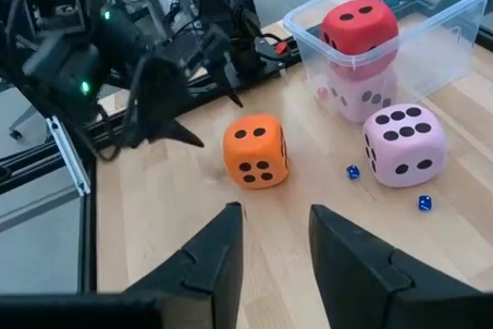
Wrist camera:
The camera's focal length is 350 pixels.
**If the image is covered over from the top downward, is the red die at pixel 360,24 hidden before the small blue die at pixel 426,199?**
yes

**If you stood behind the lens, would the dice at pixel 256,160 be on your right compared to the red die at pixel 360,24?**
no

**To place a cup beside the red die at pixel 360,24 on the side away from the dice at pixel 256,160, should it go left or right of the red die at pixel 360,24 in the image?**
right

